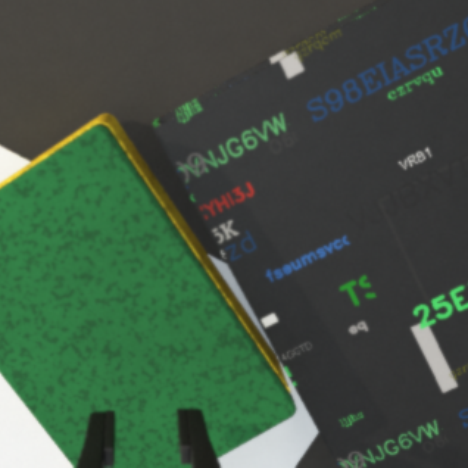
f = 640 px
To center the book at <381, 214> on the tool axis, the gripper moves 7 centimetres right and 4 centimetres up.
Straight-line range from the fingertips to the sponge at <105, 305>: 3 centimetres.
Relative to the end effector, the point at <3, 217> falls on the left.
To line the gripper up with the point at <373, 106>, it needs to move 6 centimetres right.
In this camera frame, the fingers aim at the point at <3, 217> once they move up.
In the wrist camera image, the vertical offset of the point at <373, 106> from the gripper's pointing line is 7 centimetres up.
